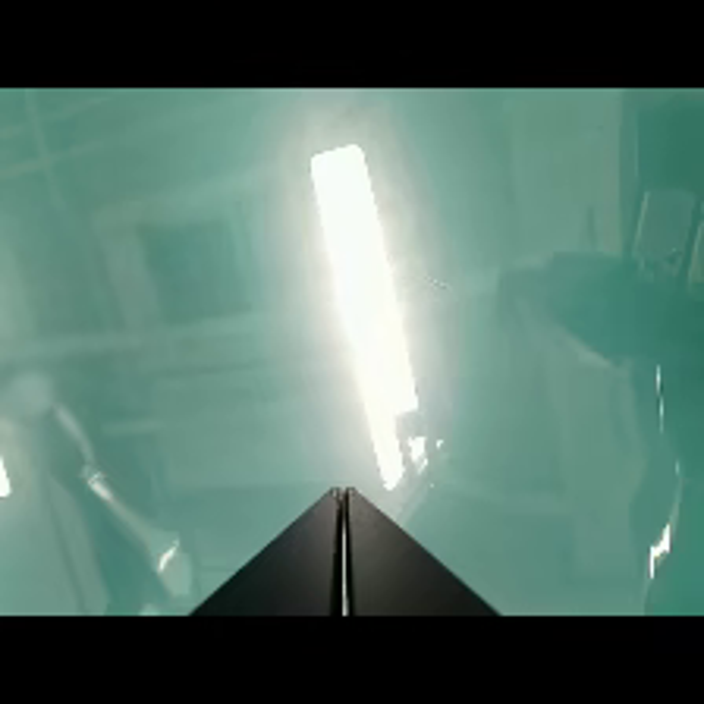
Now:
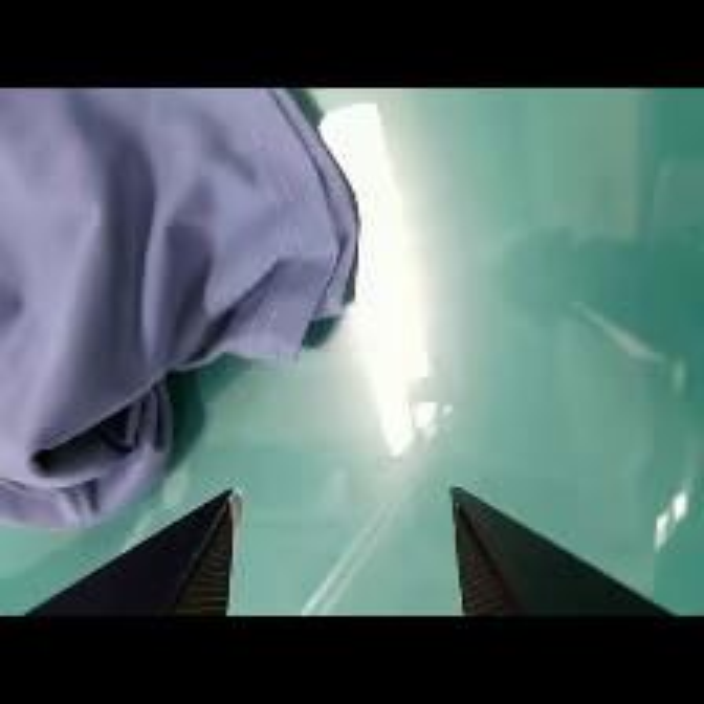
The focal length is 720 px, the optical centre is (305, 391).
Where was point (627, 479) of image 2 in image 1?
[616, 508]
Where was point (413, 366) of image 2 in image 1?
[403, 400]
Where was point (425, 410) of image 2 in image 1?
[416, 443]
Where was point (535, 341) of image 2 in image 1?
[521, 373]
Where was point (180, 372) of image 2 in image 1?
hidden
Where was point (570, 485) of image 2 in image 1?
[561, 516]
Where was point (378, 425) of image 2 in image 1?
[370, 460]
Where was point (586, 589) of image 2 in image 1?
on the gripper
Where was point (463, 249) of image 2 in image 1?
[448, 286]
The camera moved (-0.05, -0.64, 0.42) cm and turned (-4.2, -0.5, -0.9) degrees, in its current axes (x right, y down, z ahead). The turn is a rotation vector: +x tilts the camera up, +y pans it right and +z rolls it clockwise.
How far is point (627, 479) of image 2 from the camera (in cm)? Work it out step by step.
Same point in image 1: (616, 508)
Lens distortion: small
Corrected for the turn = (616, 508) rotated by (4.2, 0.5, 0.9) degrees = (619, 460)
Parallax in y = 460 - 479 = -19 px
Pixels from centre = 460 - 391 = 69 px
Depth = (focal length * move down - pixels from centre * move ahead) / parallax = (720 * (-0.64) - 69 * 0.42) / (-19) = (-460.8 - 28.98) / (-19) = -489.78 / (-19) = 25.8 cm
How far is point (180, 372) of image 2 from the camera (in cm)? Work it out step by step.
Same point in image 1: hidden, so can't triangulate
Estimated depth ≈ 32.2 cm
